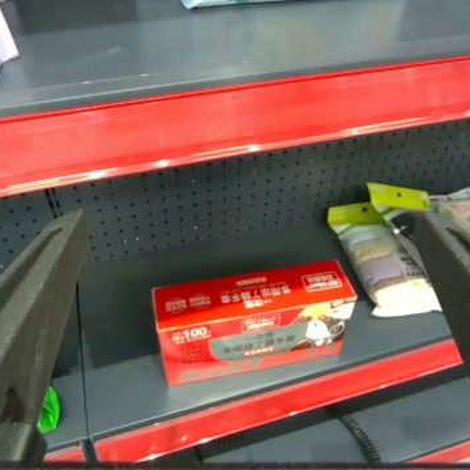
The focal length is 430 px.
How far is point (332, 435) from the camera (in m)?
0.87
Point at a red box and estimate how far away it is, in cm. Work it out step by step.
Location: (250, 321)
Opposite edges: (158, 337), (353, 306)
Span in the image = sqrt((353 - 158)**2 + (337 - 306)**2) = 197 px
True span ~ 23.2 cm
Depth = focal length * true span / span in the image = 430 * 23.2 / 197 = 50.6 cm
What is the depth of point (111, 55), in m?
0.28
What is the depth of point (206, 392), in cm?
54.8
